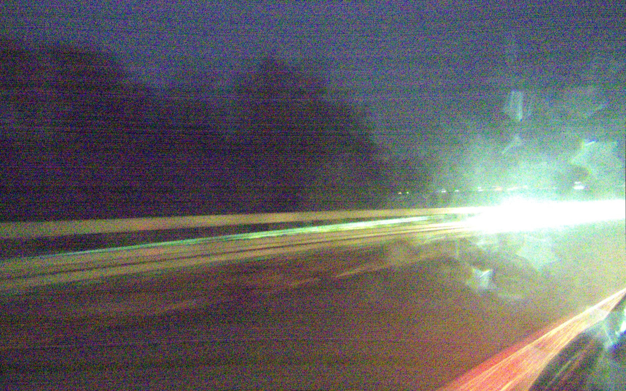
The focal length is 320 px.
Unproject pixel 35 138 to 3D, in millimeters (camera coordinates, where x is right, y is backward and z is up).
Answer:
(-21651, -25631, 4062)

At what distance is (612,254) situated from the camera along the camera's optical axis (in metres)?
8.02

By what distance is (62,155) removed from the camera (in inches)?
1031

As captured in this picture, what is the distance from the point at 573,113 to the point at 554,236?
1190 cm

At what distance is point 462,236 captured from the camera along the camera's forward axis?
32.1 ft

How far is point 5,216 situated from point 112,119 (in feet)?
88.5

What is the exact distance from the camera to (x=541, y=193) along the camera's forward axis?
964 inches

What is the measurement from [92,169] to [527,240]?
43.8m

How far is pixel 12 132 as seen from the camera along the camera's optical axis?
91.0 feet

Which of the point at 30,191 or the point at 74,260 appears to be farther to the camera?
the point at 30,191

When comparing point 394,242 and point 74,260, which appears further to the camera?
point 74,260

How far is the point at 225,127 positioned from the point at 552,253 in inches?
1531

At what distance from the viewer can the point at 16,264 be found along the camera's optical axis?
666 inches

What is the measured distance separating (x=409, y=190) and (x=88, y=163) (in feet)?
119

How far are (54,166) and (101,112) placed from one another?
7841 mm

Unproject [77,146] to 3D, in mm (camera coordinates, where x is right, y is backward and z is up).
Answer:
(-19151, -26815, 3652)

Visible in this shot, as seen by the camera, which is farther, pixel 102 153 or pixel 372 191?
pixel 372 191

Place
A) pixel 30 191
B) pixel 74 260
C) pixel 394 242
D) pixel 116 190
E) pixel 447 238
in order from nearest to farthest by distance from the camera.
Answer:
pixel 394 242 → pixel 447 238 → pixel 74 260 → pixel 30 191 → pixel 116 190

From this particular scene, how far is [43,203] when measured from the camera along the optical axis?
2843 centimetres

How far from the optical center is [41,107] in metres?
27.5

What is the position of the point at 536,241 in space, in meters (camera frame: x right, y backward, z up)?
(7.09, -10.07, -1.50)

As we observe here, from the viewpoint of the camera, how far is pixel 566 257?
768 centimetres

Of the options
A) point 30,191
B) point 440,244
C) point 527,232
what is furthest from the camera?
point 30,191
